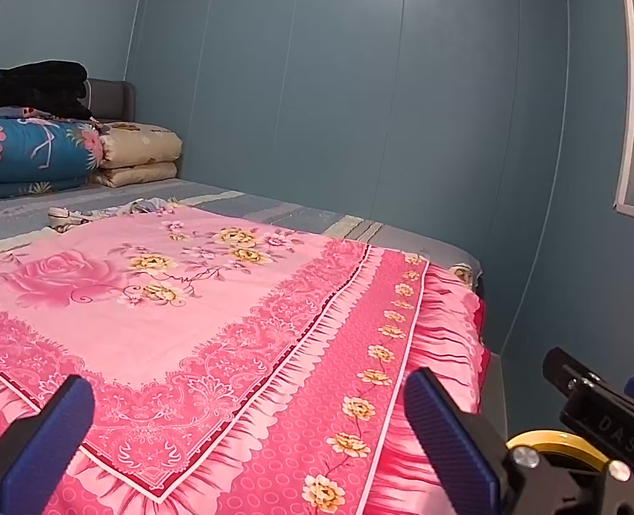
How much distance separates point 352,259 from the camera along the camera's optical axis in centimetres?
112.9

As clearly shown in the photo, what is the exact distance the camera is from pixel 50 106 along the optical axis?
1.340m

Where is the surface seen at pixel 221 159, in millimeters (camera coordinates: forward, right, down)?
(2192, -551, -583)

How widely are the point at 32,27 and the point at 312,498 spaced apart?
2.530 metres

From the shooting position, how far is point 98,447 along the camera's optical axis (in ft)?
1.093

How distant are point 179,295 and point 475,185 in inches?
58.75

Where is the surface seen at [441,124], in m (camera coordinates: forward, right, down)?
(1.735, 0.615, -0.634)

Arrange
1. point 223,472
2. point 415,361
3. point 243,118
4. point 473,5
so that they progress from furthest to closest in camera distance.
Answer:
point 243,118, point 473,5, point 415,361, point 223,472

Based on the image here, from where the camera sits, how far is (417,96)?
5.719ft

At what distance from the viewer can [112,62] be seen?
85.78 inches

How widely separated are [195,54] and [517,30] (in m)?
1.858

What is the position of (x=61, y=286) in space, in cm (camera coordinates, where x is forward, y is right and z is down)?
(66.2, -51.2, 5.7)

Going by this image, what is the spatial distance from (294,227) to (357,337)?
0.873 meters

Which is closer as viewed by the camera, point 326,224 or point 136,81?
point 326,224

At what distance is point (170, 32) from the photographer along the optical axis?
2.130m

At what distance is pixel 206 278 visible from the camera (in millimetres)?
856

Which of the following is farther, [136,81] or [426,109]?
[136,81]

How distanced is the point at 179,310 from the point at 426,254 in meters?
1.068

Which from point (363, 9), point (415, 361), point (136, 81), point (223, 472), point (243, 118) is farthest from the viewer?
point (136, 81)

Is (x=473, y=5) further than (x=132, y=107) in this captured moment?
No

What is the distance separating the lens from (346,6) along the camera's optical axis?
1.742 m

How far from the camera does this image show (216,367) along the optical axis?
55.1 centimetres

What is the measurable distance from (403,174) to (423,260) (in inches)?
32.94
